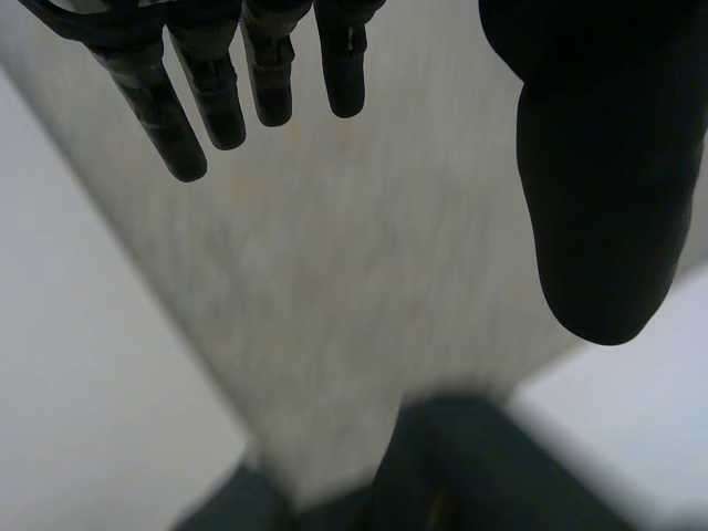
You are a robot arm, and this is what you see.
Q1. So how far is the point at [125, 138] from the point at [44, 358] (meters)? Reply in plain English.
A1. The estimated distance from the point at [44, 358] to the point at [125, 138] is 0.282 m.

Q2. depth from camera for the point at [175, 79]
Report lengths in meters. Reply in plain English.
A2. The point at [175, 79] sits 0.541 m from the camera.

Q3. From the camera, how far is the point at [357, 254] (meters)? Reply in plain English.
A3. The camera is separated from the point at [357, 254] by 0.567 m.

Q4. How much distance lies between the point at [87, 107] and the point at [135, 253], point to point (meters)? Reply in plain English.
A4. The vector from the point at [87, 107] to the point at [135, 253] has a length of 0.191 m.

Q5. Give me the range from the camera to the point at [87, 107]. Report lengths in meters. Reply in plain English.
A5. The point at [87, 107] is at a depth of 0.538 m.

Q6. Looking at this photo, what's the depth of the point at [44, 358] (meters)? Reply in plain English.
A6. Along the camera's viewing axis, the point at [44, 358] is 0.502 m out.

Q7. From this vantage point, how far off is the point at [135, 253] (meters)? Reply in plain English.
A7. The depth of the point at [135, 253] is 0.550 m.

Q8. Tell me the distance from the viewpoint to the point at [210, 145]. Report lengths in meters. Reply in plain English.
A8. The distance between the lens and the point at [210, 145] is 0.550 m.

